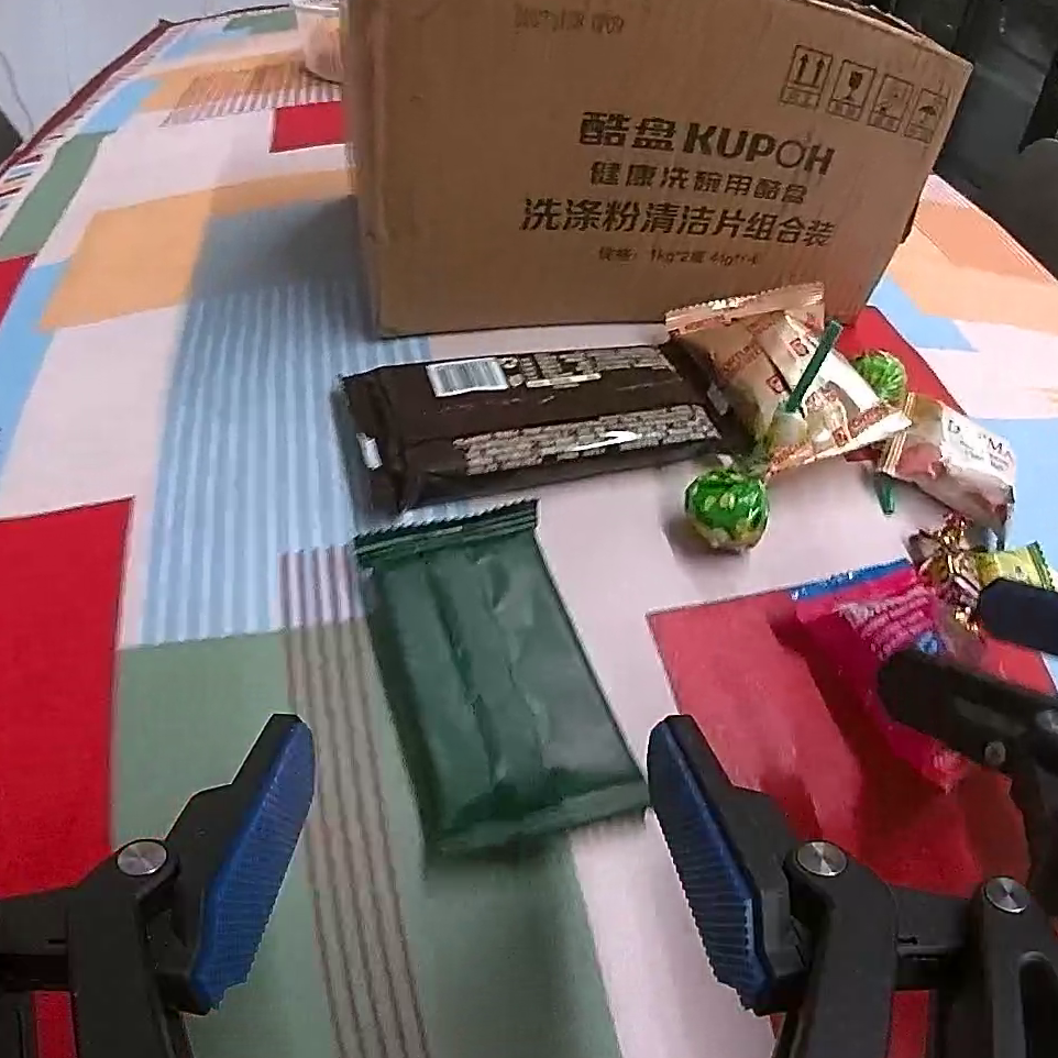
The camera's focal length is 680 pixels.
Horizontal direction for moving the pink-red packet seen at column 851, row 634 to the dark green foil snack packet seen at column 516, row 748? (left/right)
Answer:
Left.
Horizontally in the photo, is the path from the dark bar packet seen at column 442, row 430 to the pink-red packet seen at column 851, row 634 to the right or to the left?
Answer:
Right.
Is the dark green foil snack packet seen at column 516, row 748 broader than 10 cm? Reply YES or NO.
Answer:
NO.
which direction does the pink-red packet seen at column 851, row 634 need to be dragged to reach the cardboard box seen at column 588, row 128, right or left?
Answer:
Left.
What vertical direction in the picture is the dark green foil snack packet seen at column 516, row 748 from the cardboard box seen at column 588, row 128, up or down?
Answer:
Down.
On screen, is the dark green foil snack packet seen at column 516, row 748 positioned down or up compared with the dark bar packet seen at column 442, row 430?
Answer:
Down.
